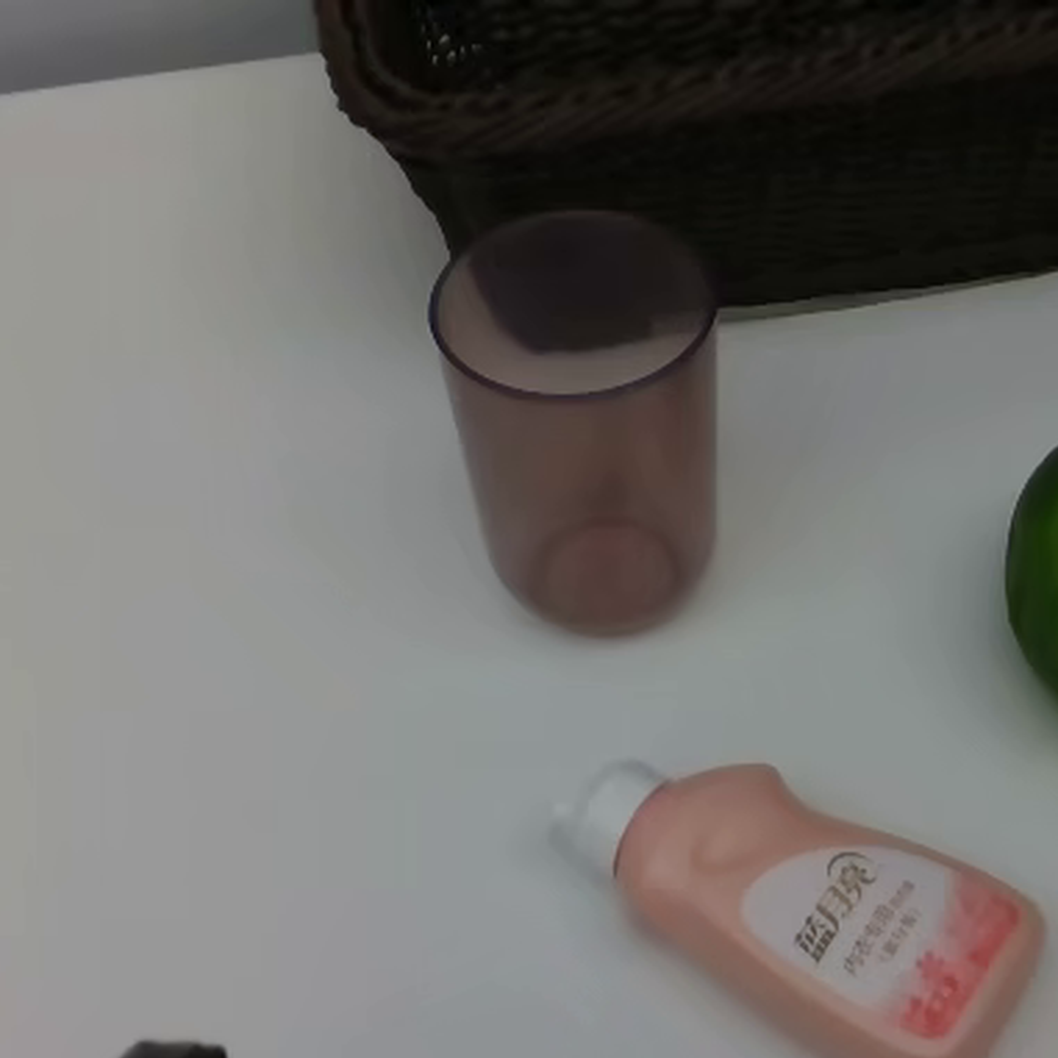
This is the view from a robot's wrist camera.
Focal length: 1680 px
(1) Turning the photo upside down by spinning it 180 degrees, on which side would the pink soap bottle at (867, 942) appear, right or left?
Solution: Left
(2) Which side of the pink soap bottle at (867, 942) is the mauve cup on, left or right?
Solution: Left
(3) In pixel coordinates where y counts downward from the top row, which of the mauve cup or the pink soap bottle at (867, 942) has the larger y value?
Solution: The pink soap bottle
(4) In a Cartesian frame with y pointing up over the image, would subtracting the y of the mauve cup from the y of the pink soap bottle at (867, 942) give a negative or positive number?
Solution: Negative
